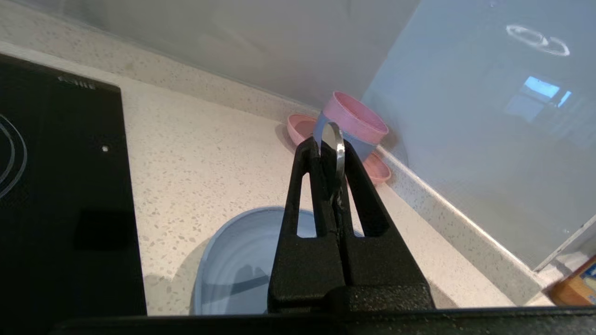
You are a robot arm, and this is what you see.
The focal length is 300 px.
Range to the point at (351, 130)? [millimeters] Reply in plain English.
Seen from the camera, the point at (351, 130) lies at a depth of 514 millimeters.

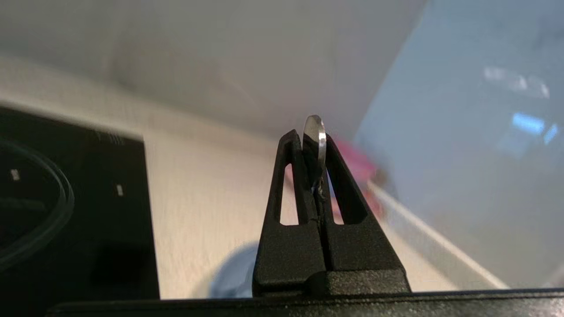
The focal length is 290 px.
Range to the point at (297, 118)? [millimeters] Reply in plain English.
Seen from the camera, the point at (297, 118) lies at a depth of 658 millimeters.

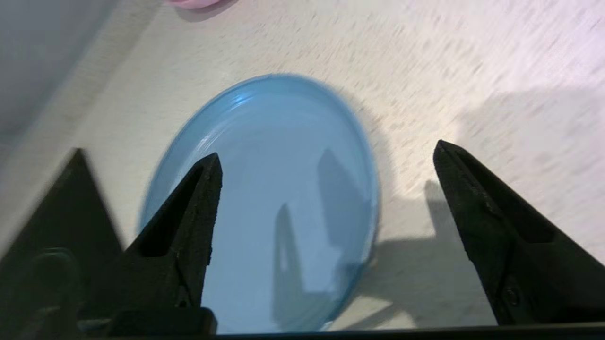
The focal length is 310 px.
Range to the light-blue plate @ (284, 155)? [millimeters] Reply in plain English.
Seen from the camera, the light-blue plate @ (284, 155) lies at a depth of 244 millimeters.

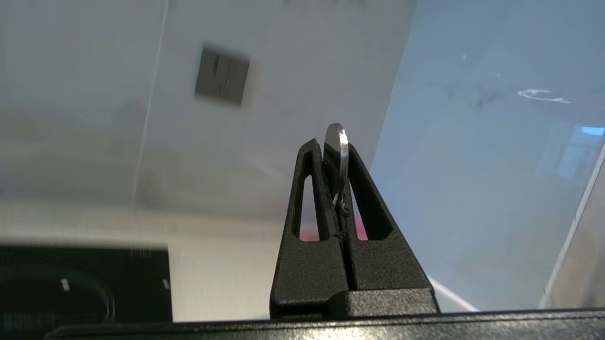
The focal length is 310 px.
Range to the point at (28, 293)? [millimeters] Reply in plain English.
Seen from the camera, the point at (28, 293) lies at a depth of 347 millimeters.

